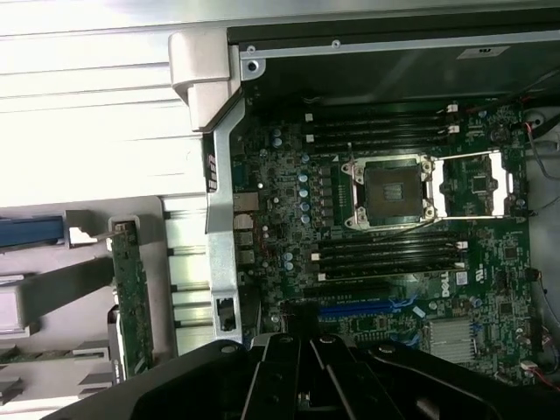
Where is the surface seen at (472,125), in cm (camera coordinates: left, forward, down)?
(-20.0, 35.2, -9.2)

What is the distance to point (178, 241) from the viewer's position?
0.371 metres

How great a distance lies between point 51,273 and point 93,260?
0.074 meters

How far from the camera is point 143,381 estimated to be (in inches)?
3.32

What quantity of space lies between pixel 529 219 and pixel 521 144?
0.264 ft

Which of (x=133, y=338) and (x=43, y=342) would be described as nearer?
(x=133, y=338)

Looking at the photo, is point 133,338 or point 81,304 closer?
point 133,338

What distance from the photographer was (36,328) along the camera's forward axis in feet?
1.183

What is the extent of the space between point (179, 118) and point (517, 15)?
0.296 m

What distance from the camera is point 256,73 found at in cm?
20.3

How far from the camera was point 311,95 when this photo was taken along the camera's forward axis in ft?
1.044

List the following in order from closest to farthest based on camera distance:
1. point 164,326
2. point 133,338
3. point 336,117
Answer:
point 133,338 < point 336,117 < point 164,326

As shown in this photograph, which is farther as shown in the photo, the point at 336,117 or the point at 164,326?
the point at 164,326

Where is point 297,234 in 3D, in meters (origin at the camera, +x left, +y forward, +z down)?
(-0.019, 0.352, 0.020)

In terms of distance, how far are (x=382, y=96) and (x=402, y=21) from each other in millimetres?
139

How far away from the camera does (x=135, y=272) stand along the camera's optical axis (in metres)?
0.324

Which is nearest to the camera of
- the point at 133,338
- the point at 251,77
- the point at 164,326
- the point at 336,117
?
the point at 251,77

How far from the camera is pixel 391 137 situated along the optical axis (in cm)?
35.0

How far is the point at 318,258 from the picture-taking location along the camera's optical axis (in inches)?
13.26

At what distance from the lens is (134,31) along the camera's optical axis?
36.1 cm

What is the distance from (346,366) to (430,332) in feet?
1.011

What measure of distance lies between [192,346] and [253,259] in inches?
4.98

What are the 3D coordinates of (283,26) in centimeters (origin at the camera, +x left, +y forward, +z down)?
(-0.2, 19.9, -10.9)
